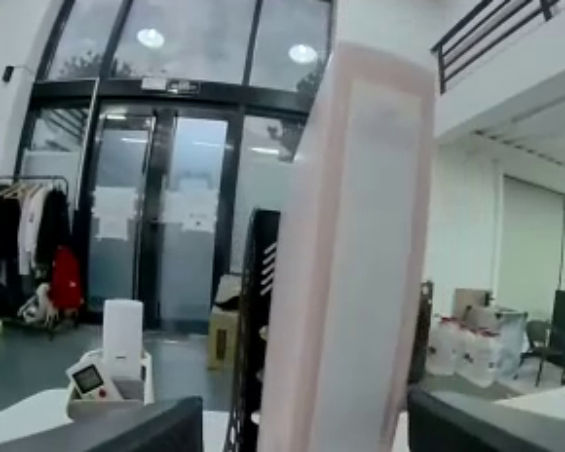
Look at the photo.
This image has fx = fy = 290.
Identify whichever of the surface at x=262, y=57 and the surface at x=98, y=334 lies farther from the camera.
The surface at x=262, y=57.

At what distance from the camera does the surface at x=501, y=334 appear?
251 centimetres.

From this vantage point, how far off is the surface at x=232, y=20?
328 centimetres.

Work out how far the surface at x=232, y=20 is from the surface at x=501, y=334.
478 centimetres.

